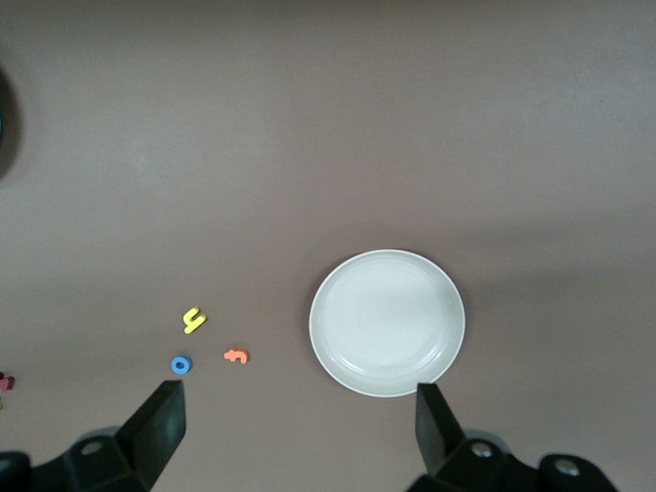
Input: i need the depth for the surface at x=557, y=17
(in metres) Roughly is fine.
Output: 0.46
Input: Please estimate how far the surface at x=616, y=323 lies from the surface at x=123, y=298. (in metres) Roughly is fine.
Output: 0.66
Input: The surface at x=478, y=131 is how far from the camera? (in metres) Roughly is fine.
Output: 0.48
